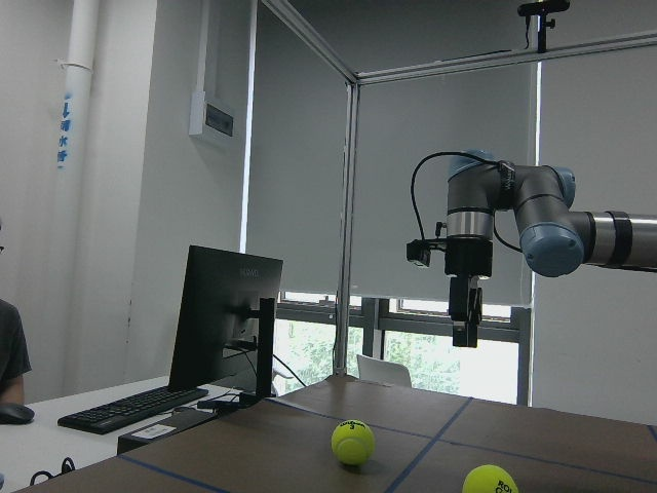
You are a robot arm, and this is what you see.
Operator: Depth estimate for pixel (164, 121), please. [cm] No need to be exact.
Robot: 247 cm
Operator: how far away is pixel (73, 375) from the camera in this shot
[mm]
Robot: 2354 mm
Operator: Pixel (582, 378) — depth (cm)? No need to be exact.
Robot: 215 cm
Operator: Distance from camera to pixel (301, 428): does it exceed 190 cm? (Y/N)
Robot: N
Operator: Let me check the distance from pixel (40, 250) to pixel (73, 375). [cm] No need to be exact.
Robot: 65 cm
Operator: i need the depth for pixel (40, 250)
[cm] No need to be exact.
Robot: 240 cm
